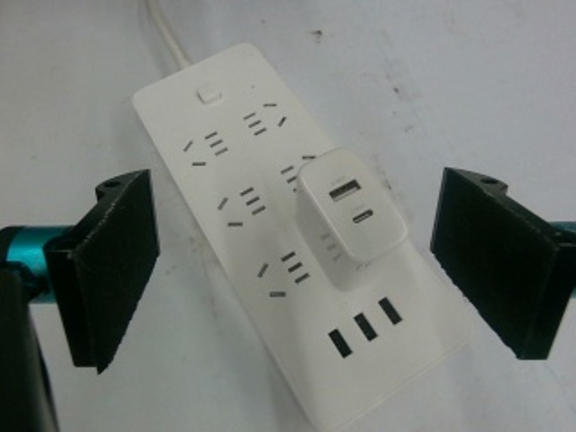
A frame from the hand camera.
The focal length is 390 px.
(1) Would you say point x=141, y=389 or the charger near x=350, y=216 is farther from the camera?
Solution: point x=141, y=389
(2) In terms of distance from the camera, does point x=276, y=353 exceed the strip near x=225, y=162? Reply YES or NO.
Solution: NO
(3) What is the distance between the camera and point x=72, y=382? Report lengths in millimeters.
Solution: 194
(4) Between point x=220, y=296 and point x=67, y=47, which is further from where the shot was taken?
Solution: point x=67, y=47
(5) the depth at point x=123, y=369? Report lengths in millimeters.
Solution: 197
